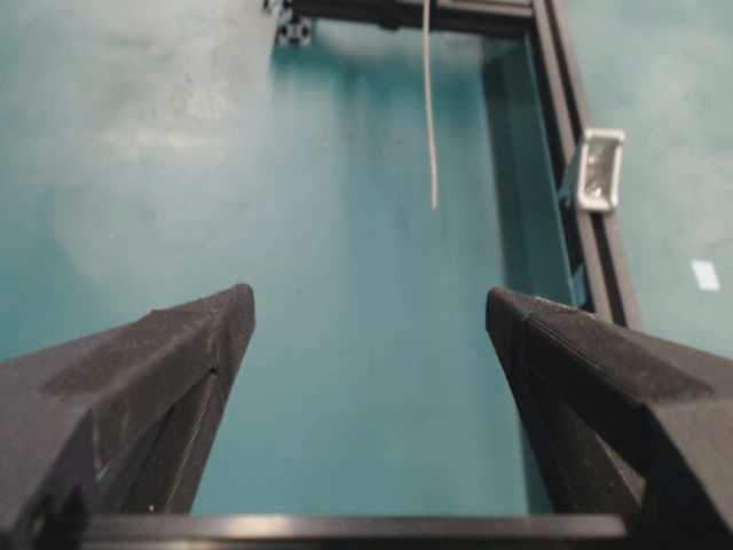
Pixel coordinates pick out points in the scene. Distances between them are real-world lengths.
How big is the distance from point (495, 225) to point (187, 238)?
0.524 ft

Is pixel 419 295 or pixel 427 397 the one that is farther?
pixel 419 295

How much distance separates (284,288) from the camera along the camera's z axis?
350 mm

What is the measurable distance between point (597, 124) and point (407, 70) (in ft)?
0.401

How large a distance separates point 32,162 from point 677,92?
15.51 inches

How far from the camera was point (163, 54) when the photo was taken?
1.501ft

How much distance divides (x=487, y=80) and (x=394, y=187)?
117 mm

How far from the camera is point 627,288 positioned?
0.317 metres

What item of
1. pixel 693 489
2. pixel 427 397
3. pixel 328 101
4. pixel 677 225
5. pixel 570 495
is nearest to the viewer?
pixel 693 489

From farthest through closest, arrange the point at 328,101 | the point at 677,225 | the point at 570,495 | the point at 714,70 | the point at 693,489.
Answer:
the point at 714,70 > the point at 328,101 > the point at 677,225 > the point at 570,495 > the point at 693,489

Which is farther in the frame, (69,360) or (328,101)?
(328,101)

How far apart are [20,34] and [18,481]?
0.448m

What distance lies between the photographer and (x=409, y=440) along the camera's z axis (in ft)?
1.001

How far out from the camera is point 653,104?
45.9 centimetres

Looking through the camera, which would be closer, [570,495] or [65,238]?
[570,495]

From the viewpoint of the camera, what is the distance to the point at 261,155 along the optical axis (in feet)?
1.334

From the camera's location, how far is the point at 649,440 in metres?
0.092

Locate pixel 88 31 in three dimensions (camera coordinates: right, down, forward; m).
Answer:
(-0.171, -0.154, 0.468)

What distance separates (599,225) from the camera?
34.5 centimetres

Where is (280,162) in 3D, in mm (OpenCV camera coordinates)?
(-41, -60, 404)

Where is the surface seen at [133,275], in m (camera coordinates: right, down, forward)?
(-0.105, 0.003, 0.348)

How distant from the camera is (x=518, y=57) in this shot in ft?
1.575

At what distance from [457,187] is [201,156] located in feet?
0.467
